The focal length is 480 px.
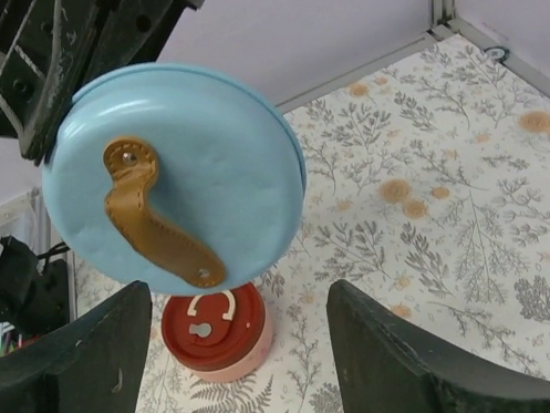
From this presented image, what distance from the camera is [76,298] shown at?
66.4 centimetres

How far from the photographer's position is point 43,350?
3.38 inches

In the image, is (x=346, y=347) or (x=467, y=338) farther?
(x=467, y=338)

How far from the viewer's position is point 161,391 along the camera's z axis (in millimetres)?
534

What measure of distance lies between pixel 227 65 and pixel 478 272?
0.52m

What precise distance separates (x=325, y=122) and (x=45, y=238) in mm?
490

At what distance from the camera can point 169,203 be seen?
18.2 cm

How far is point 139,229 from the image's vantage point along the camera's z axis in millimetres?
168

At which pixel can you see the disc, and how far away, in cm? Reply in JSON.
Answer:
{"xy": [210, 158], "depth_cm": 17.2}

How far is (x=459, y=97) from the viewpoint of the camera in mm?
710

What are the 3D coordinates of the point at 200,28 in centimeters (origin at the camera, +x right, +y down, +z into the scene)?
(-11.9, -28.2, 76.6)

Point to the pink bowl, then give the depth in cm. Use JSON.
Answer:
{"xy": [216, 330], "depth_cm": 49.6}

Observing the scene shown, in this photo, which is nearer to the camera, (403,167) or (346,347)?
(346,347)

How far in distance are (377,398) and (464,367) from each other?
21mm

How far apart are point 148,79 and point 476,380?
140 millimetres

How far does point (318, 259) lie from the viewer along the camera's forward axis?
594 mm

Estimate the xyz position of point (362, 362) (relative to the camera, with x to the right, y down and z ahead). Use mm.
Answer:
(19, 35, 106)

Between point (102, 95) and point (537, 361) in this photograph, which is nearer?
point (102, 95)

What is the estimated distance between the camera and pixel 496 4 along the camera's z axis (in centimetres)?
75.0
